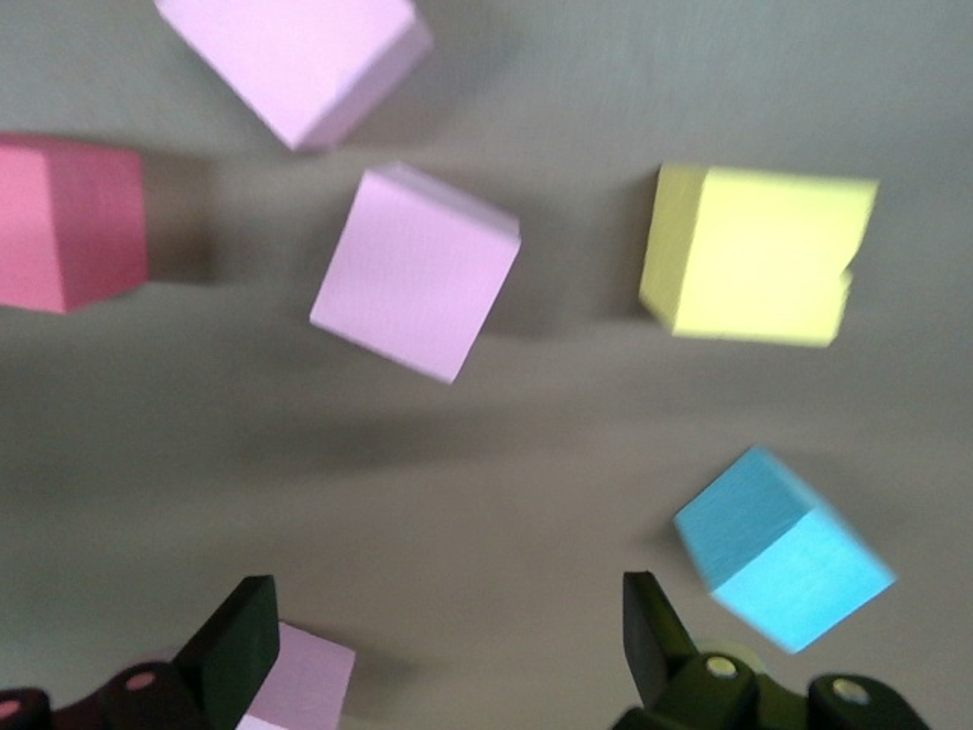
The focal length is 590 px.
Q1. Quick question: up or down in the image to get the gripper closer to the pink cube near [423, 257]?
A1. Up

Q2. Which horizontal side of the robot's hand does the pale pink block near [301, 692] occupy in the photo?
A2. Left

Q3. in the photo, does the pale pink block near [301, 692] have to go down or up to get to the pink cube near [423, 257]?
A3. Up

